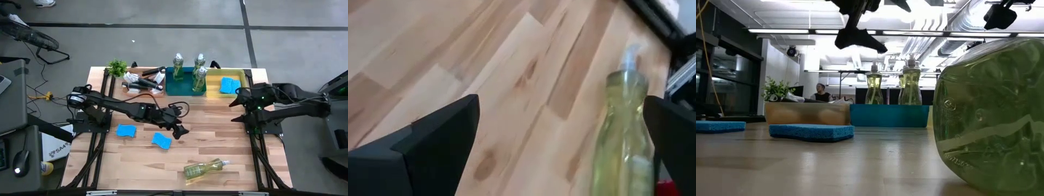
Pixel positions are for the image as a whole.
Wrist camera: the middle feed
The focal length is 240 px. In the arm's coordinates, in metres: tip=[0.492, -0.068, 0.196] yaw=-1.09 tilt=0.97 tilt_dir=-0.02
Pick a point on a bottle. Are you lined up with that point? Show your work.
Bottle: at (624, 130)
Spot straight below the gripper: (455, 148)
Gap right in the picture: about 0.202 m
Gap up in the picture: about 0.032 m
Picture right, in the arm's axes = (cos(yaw), sin(yaw)) = (cos(-1.09), sin(-1.09)) = (0.462, -0.887)
Picture up, in the arm's axes = (-sin(yaw), cos(yaw)) = (0.887, 0.462)
Move = gap right * picture right + gap up * picture up = 0.202 * (0.462, -0.887) + 0.032 * (0.887, 0.462) = (0.122, -0.164) m
Goal = tip + move = (0.492, -0.068) + (0.122, -0.164) = (0.614, -0.232) m
Distance to move = sqrt(0.122^2 + (-0.164)^2) = 0.204 m
Lined up (within 0.02 m)? 0.204 >= 0.02, so no
